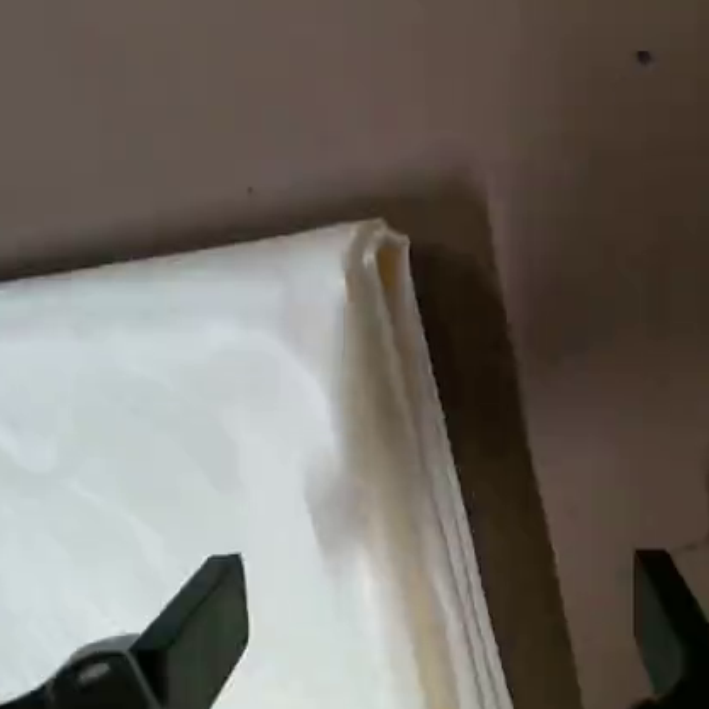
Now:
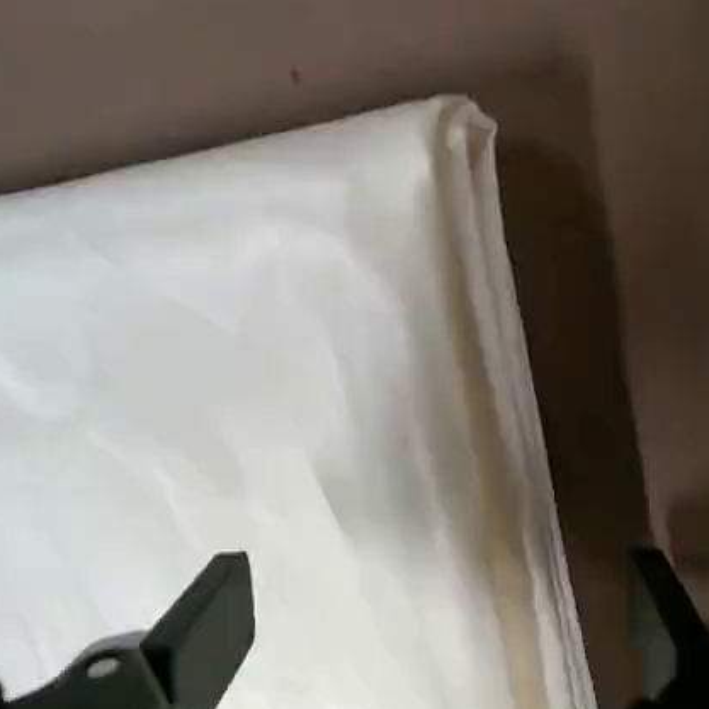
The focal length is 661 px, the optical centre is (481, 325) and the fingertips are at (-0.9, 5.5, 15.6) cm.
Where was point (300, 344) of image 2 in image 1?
[252, 413]
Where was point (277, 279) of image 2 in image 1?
[228, 362]
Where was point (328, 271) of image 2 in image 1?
[269, 358]
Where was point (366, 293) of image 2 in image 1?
[304, 374]
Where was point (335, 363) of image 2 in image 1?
[276, 429]
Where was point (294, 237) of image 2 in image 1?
[241, 330]
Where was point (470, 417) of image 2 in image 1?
[393, 458]
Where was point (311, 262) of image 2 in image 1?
[256, 350]
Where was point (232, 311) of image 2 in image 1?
[190, 386]
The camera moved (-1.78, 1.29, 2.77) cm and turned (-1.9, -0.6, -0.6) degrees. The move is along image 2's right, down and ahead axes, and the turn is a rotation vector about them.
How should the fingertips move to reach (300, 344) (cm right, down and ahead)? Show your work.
Match in image 1: (252, 413)
Lens distortion: small
Without the rotation = (252, 413) rotated by (1.9, 0.6, 0.6) degrees = (260, 388)
Disparity in y = 388 - 344 = 44 px
Pixels from centre = 388 - 325 = 63 px
Depth = (focal length * move down - pixels from centre * move ahead) / disparity = (661 * 1.29 - 63 * 2.77) / 44 = (852.69 - 174.51) / 44 = 678.18 / 44 = 15.4 cm
Right of the camera = (x - centre x) * depth / focal length = (300 - 481) * 15.4 / 661 = -4.2 cm
Down from the camera = (y - centre y) * depth / focal length = (344 - 325) * 15.4 / 661 = 0.4 cm
Offset = (right, down, depth) - fingertips = (-4.2, 0.4, 15.4) - (-0.9, 5.5, 15.6) = (-3.3, -5.1, -0.2) cm
Between the fingers? no
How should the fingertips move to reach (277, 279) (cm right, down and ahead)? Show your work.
Match in image 1: (228, 362)
Lens distortion: small
Without the rotation = (228, 362) rotated by (1.9, 0.6, 0.6) degrees = (236, 337)
Disparity in y = 337 - 279 = 58 px
Pixels from centre = 337 - 325 = 12 px
Depth = (focal length * move down - pixels from centre * move ahead) / disparity = (661 * 1.29 - 12 * 2.77) / 58 = (852.69 - 33.24) / 58 = 819.45 / 58 = 14.1 cm
Right of the camera = (x - centre x) * depth / focal length = (277 - 481) * 14.1 / 661 = -4.4 cm
Down from the camera = (y - centre y) * depth / focal length = (279 - 325) * 14.1 / 661 = -1.0 cm
Offset = (right, down, depth) - fingertips = (-4.4, -1.0, 14.1) - (-0.9, 5.5, 15.6) = (-3.5, -6.5, -1.5) cm
Between the fingers? no
